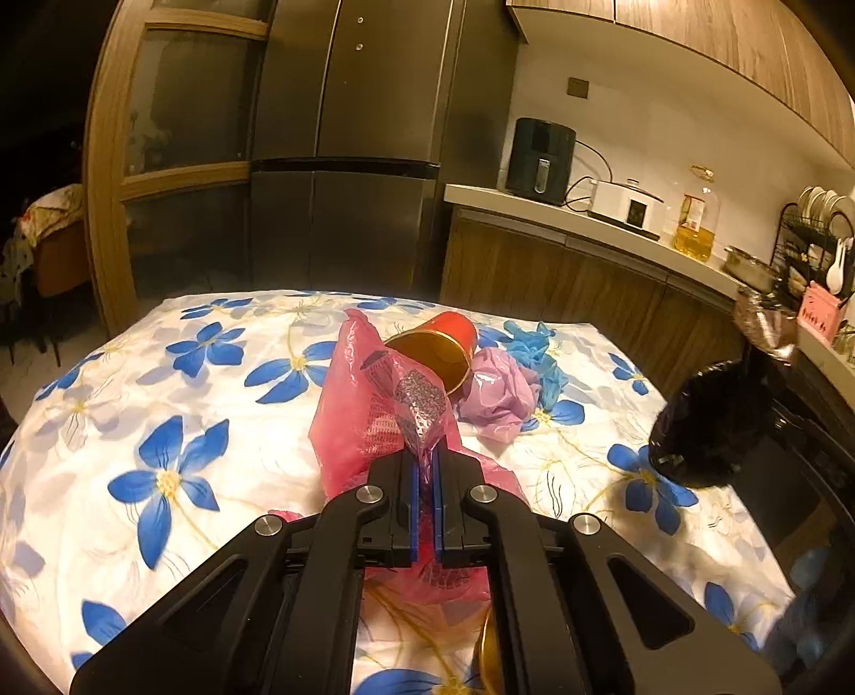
I'm wondering whether the pink-purple wad near (500,394) is less wide than 84 millimetres.
yes

Identify whichever of the fridge near (384,102) and the pink-purple wad near (500,394) lies farther from the camera. Answer in a sentence.
Depth comparison of the fridge near (384,102) and the pink-purple wad near (500,394): the farther is the fridge.

I want to know how far the pink bag near (381,401) is from the fridge near (384,102). Answer in a sentence.
From the pink bag near (381,401) to the fridge near (384,102) it is 839 millimetres.

